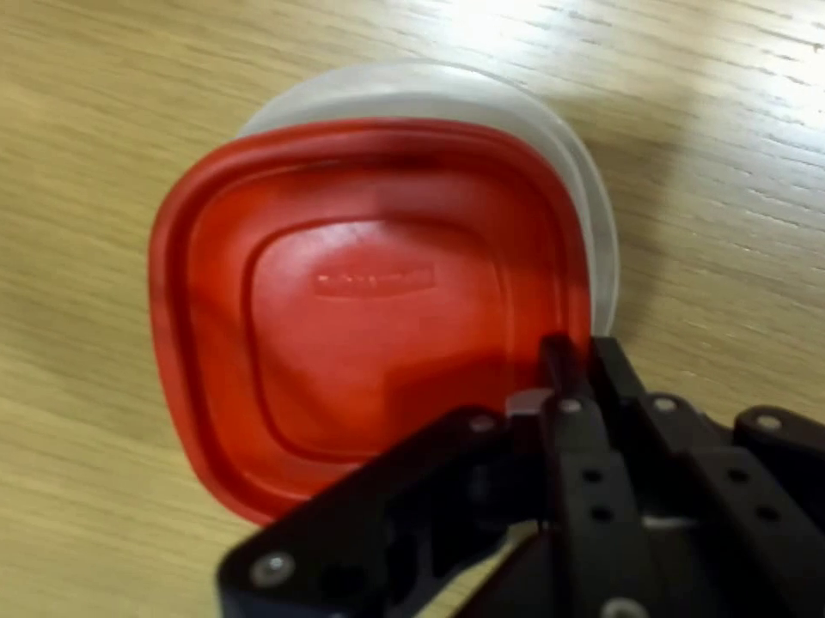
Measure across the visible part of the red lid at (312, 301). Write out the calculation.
Real size ≈ 12.5 cm
Edges: (160, 374), (560, 184)
Size in the image = √((560 − 160)² + (374 − 184)²) = 443 px
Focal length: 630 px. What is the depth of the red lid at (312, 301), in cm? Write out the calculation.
Distance from the camera = focal length × real size / size in the image = 630 × 12.5 / 443 = 17.8 cm
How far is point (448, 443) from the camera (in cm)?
11.3
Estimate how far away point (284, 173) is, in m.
0.17
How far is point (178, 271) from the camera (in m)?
0.18
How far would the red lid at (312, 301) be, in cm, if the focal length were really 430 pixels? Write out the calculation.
Distance from the camera = focal length × real size / size in the image = 430 × 12.5 / 443 = 12.1 cm
